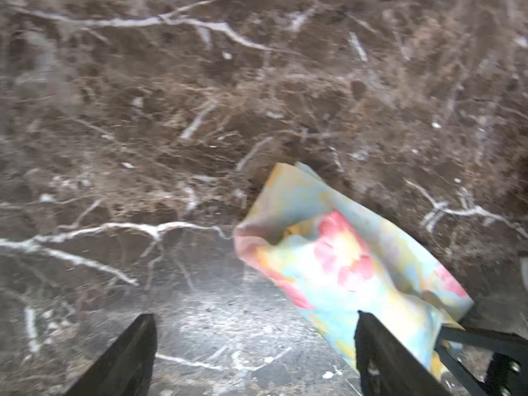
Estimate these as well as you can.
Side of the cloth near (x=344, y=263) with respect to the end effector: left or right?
right
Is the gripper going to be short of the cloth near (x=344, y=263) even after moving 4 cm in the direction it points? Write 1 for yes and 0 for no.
1
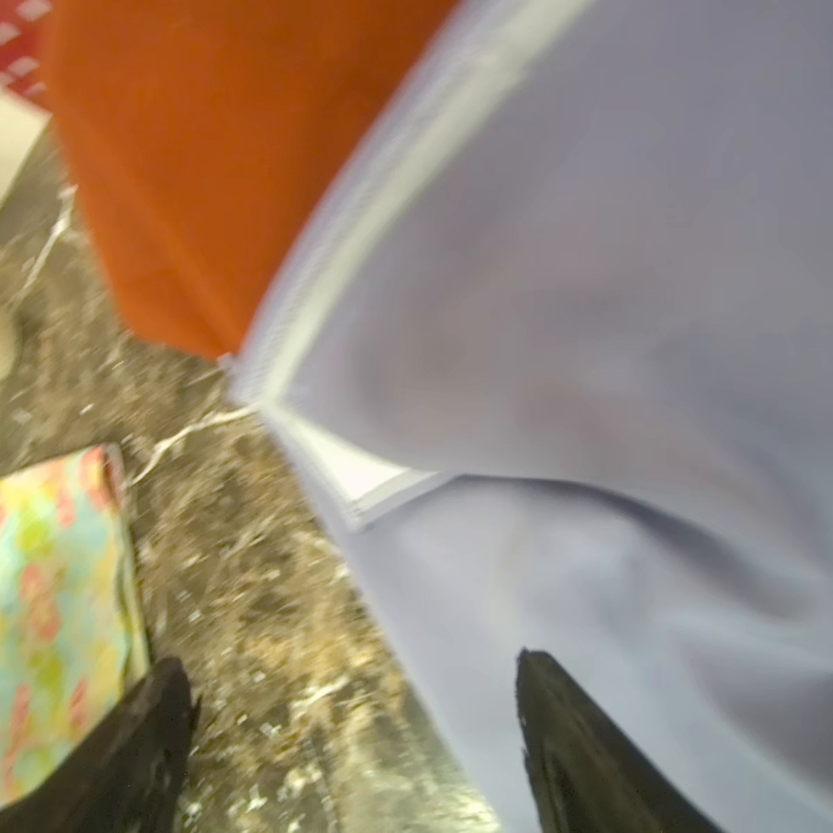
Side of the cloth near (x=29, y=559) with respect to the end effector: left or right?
left
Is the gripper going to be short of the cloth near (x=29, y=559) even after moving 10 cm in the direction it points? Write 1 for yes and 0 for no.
1
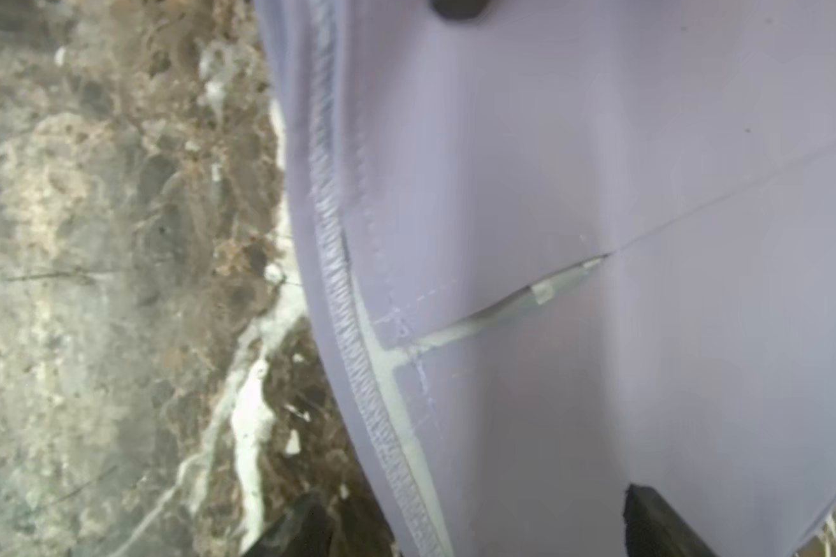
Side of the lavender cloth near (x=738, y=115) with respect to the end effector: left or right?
right
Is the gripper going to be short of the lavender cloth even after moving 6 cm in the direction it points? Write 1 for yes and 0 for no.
1
